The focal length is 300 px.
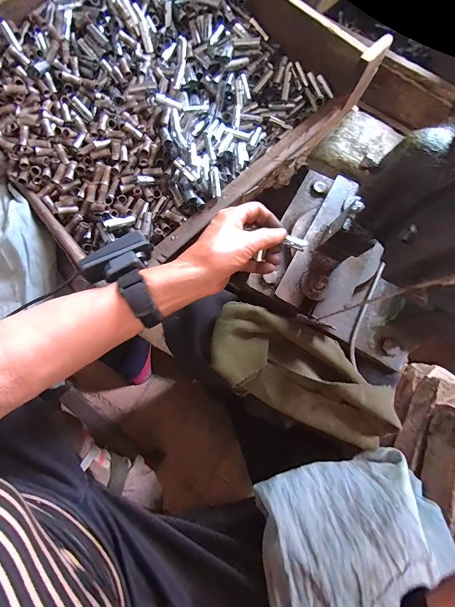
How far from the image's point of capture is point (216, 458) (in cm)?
77.3

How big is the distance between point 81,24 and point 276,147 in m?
0.320

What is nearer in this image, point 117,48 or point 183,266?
point 183,266

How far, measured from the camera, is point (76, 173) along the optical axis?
0.352 m

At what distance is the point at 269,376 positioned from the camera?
0.386m

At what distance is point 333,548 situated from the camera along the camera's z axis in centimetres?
34.4

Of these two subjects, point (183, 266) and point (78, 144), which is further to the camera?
point (78, 144)

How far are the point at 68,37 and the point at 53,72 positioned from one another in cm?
6.1

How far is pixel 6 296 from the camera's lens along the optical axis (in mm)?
342

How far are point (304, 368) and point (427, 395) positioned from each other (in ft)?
0.872

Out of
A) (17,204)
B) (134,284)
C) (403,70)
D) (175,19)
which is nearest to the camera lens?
(134,284)

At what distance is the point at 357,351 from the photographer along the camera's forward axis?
41.1cm

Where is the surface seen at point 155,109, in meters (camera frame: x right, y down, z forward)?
(-0.096, -0.259, 0.358)

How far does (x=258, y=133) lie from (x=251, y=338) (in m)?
0.289

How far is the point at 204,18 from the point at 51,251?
0.405 metres

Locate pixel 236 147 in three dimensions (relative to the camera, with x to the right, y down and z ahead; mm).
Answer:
(11, -220, 395)

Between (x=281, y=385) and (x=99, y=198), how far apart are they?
12.71 inches

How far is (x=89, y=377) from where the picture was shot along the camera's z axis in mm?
766

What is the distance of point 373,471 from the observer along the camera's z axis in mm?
416

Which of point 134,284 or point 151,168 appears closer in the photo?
point 134,284

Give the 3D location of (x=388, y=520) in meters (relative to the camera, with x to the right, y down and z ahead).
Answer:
(0.162, 0.216, 0.365)

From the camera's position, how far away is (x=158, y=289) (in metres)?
0.283

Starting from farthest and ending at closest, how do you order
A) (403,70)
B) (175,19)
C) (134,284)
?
(403,70) → (175,19) → (134,284)
